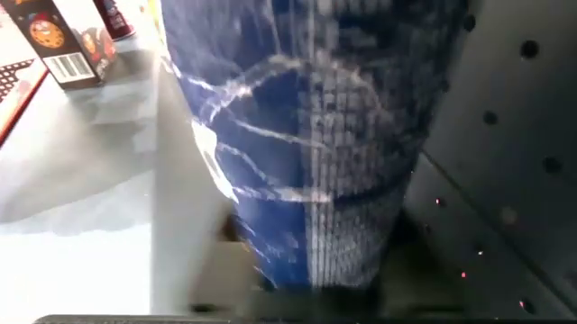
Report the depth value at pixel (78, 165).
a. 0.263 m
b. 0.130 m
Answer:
a.
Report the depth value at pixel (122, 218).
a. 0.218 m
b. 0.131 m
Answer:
a.
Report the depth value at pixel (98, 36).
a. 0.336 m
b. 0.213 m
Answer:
a.
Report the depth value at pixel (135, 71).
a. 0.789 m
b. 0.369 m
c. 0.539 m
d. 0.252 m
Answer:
b.
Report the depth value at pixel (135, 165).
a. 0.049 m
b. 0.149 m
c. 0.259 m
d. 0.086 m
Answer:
c.
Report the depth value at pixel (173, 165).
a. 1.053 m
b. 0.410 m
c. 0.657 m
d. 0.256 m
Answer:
d.
